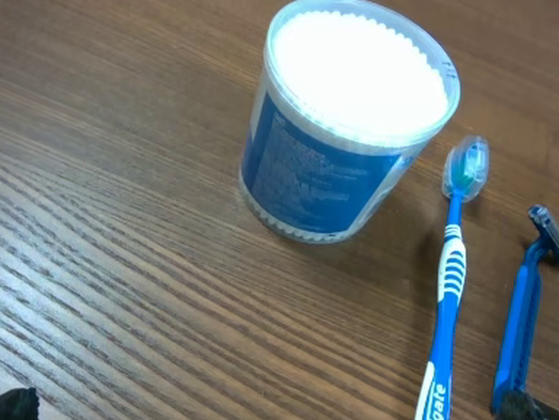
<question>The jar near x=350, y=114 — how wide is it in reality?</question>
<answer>7.3cm</answer>
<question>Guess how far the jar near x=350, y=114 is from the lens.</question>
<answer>17.7cm</answer>
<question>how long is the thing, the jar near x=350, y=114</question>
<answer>10.9cm</answer>
